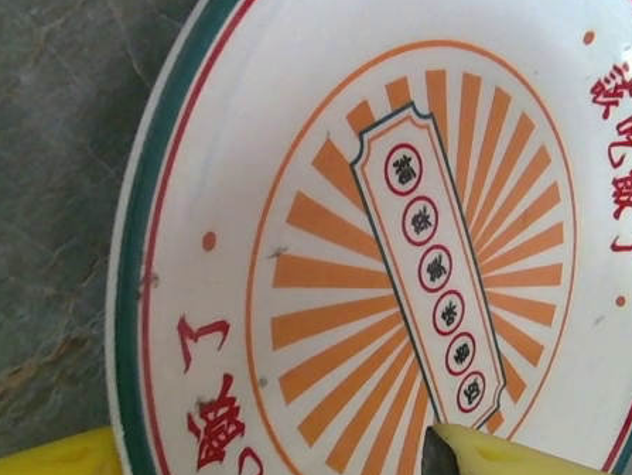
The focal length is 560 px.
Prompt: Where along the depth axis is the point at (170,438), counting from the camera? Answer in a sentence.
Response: Along the camera's viewing axis, the point at (170,438) is 86 millimetres out.

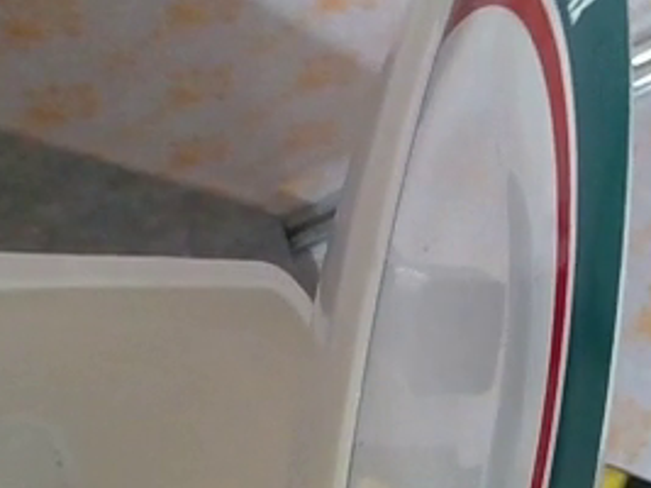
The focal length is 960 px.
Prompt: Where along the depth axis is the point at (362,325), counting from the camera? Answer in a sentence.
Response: Along the camera's viewing axis, the point at (362,325) is 81 millimetres out.

